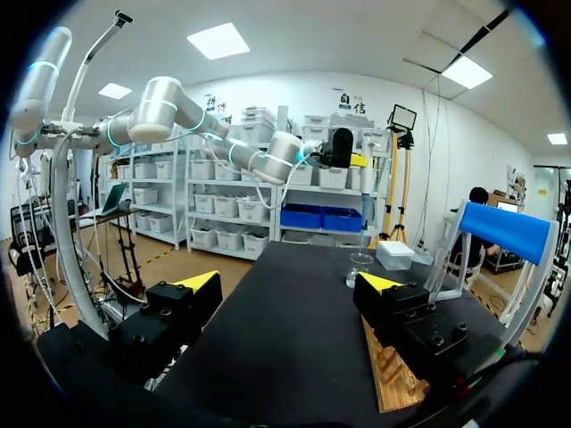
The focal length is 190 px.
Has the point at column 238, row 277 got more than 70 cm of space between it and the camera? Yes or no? yes
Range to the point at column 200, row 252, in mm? 2268 mm
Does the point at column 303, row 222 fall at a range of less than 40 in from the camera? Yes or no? no
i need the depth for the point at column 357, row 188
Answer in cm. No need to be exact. 182 cm
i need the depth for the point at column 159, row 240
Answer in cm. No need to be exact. 245 cm
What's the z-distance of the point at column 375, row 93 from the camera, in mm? 2070 mm
